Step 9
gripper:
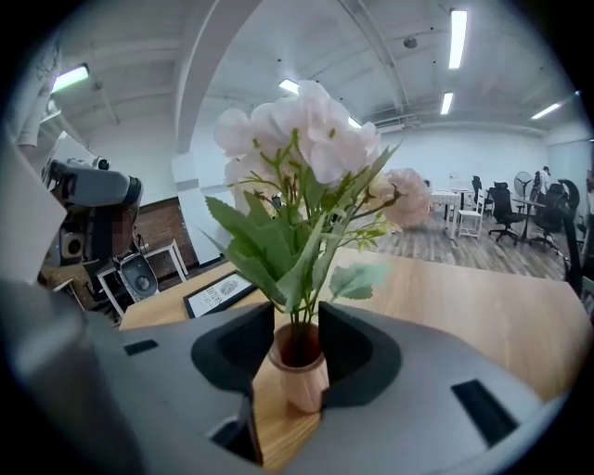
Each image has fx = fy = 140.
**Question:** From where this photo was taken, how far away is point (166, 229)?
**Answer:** 1.96 m

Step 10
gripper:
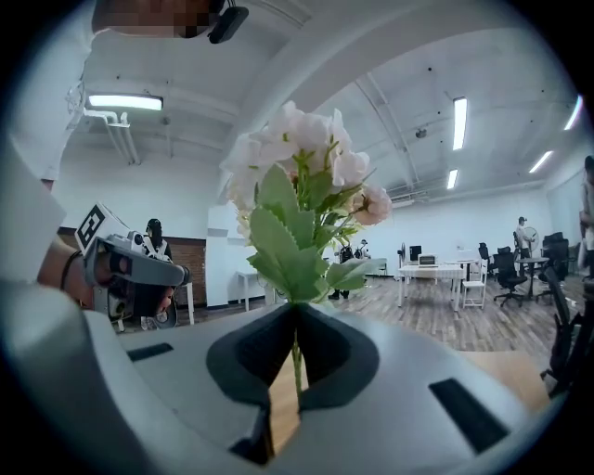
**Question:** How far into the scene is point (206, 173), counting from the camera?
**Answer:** 2.56 m

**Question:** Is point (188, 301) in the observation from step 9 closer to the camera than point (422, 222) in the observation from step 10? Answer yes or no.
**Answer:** yes

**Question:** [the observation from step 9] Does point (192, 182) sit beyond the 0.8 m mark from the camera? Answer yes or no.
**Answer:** yes

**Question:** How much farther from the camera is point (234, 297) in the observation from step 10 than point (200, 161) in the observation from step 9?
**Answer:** 0.61 m

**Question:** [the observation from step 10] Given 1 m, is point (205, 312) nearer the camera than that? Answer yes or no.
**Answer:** no

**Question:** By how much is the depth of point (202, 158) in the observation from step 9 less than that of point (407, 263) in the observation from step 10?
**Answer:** 1.68 m

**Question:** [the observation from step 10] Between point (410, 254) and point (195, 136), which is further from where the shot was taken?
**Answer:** point (410, 254)

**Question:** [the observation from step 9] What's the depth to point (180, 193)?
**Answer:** 1.94 m

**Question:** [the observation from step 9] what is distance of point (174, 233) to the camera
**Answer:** 2.06 m

